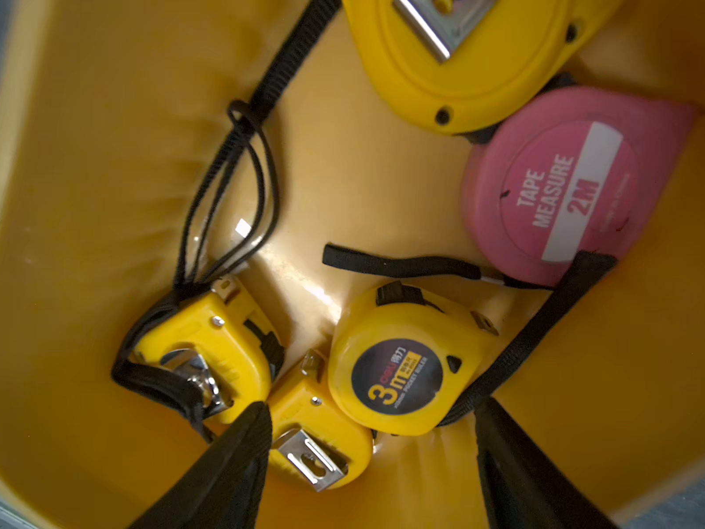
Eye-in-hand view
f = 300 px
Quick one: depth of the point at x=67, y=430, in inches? Looks like 4.7 in.
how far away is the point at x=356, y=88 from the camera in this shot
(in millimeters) It's roughly 105 mm from the lens.
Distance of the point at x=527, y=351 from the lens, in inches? Its depth is about 4.7 in.
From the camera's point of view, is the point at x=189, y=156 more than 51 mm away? yes
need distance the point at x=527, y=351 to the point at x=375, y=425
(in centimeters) Somewhere around 7.1 cm.
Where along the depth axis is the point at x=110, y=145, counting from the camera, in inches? I'd say 3.0 in.
